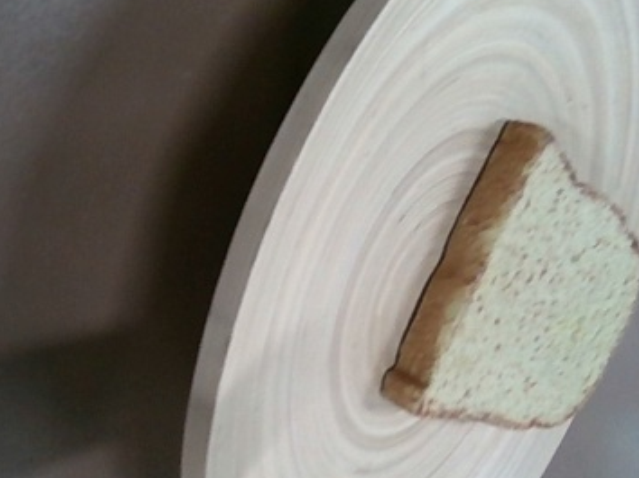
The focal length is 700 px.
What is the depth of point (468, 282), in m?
0.27
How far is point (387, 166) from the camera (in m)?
0.22
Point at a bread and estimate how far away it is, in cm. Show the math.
Location: (531, 293)
Opposite edges: (472, 419), (583, 184)
Size in pixels = √((583 − 472)² + (419 − 184)²) = 260 px
True size ≈ 10.8 cm
Depth = focal length × true size ÷ size in pixels = 700 × 10.8 ÷ 260 = 29.1 cm
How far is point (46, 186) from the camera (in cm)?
16.2
